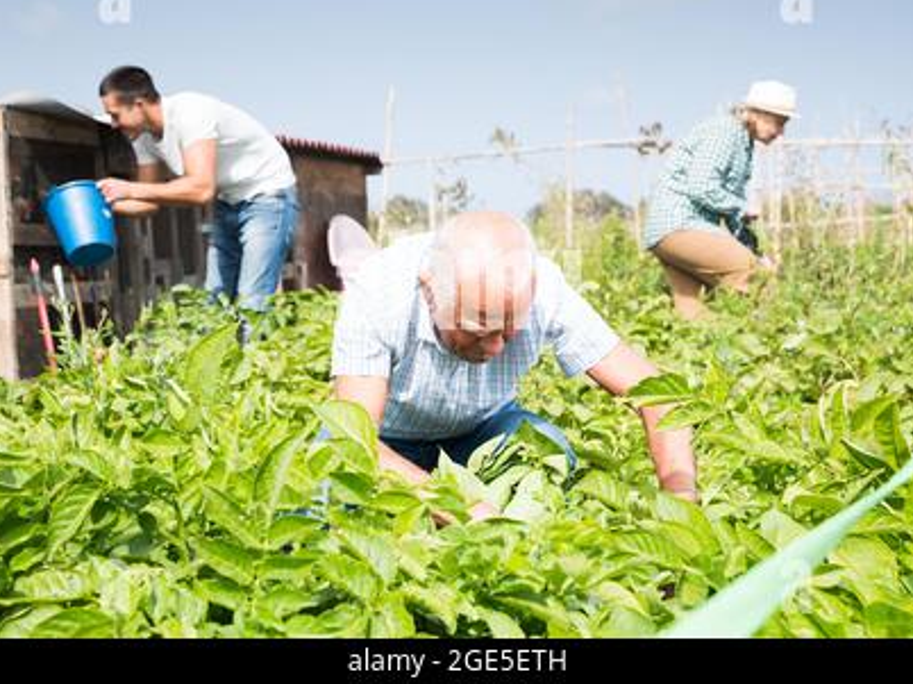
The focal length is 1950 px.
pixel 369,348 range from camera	392.7 cm
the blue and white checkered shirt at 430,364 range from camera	401.8 cm
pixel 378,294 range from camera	399.1 cm
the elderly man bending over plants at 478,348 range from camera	382.3 cm
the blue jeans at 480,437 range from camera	421.7 cm
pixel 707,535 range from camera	297.0 cm
